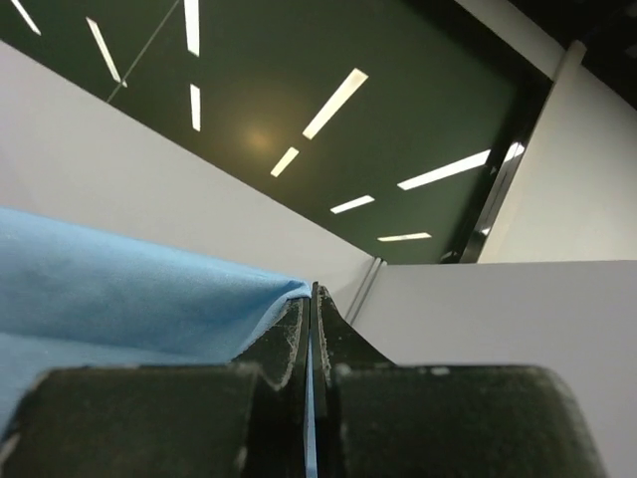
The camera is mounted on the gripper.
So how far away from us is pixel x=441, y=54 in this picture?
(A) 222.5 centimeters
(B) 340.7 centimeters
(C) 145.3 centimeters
(C)

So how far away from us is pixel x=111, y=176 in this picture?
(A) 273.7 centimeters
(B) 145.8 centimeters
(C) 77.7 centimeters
(C)

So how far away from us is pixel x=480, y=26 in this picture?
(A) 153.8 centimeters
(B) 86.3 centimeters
(A)

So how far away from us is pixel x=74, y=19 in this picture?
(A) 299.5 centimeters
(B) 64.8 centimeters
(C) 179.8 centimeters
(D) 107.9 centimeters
(D)

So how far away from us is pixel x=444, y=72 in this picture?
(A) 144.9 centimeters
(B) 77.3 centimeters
(A)

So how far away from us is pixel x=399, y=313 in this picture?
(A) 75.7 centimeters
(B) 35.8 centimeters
(A)

